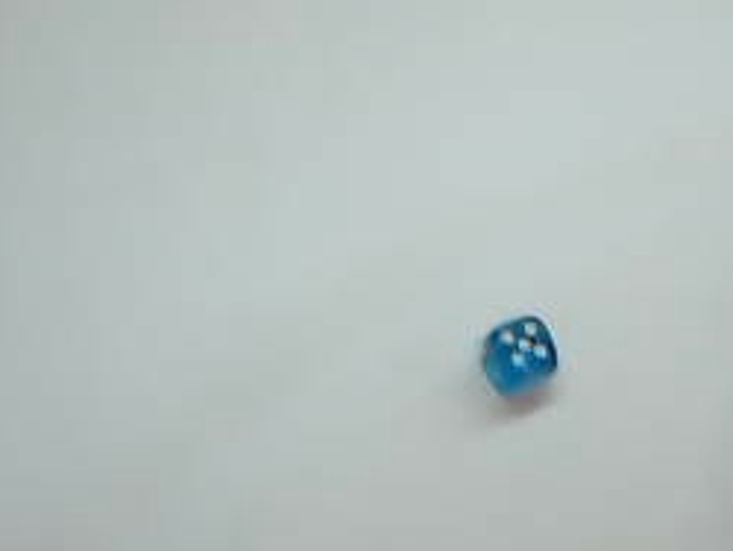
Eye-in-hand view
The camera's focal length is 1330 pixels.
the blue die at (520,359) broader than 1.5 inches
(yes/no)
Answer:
no
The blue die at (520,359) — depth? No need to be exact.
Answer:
Around 26 centimetres.
